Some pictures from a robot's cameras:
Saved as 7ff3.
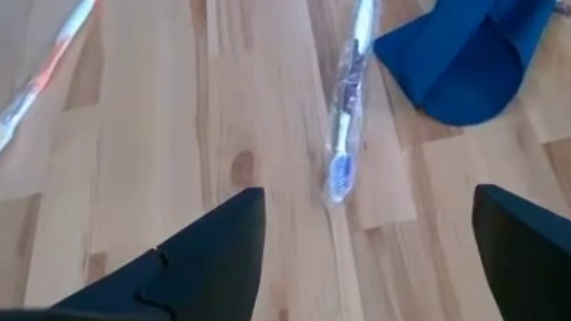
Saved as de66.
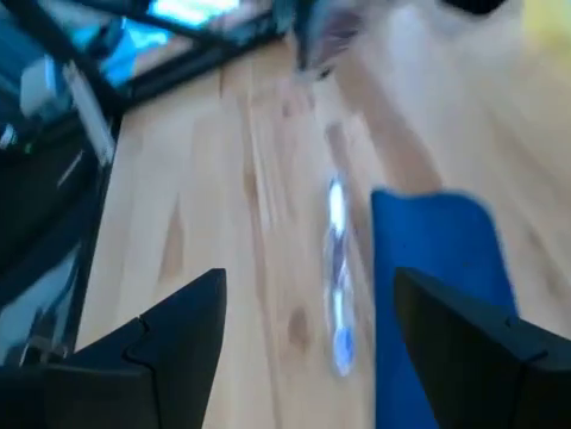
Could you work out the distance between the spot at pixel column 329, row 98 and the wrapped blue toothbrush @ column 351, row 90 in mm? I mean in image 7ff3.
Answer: 19 mm
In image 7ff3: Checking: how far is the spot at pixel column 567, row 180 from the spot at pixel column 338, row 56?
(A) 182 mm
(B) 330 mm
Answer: (A)
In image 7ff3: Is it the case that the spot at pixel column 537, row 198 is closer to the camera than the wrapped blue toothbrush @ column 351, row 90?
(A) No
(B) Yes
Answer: (B)
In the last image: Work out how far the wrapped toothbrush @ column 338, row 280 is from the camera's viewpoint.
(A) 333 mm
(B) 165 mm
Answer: (A)
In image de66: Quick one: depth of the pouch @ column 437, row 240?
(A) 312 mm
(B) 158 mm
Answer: (A)
